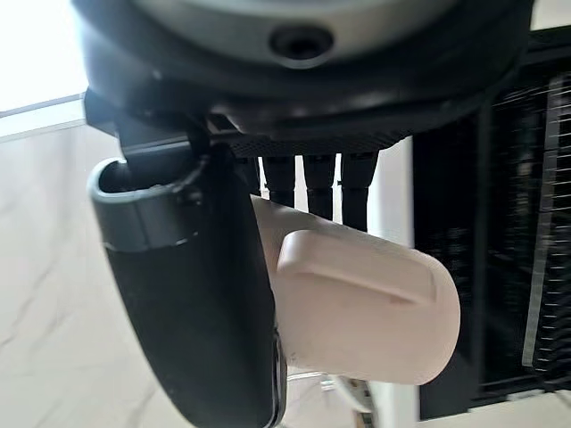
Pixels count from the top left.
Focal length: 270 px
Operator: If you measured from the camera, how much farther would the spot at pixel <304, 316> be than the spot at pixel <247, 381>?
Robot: 2.5 cm
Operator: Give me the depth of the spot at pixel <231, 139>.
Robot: 6.8 cm
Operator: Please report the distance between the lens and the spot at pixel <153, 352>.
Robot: 6.1 cm
